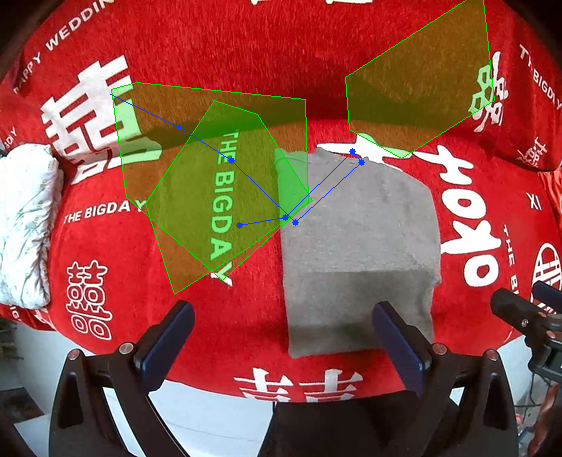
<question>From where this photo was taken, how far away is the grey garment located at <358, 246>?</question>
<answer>roughly 26.0 cm</answer>
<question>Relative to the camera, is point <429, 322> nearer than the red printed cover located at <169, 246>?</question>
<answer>yep</answer>
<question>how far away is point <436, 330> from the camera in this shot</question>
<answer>roughly 26.0 cm</answer>
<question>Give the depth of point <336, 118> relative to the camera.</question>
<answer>roughly 37.0 cm</answer>
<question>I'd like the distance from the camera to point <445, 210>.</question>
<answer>roughly 30.8 cm</answer>
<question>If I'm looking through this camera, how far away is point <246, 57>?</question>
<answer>roughly 24.4 cm</answer>
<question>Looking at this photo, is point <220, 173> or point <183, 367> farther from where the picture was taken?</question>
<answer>point <220, 173></answer>
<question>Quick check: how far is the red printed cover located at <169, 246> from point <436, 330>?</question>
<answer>roughly 47.2 cm</answer>
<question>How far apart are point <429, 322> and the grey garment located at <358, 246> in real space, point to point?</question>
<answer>roughly 15.4 cm</answer>
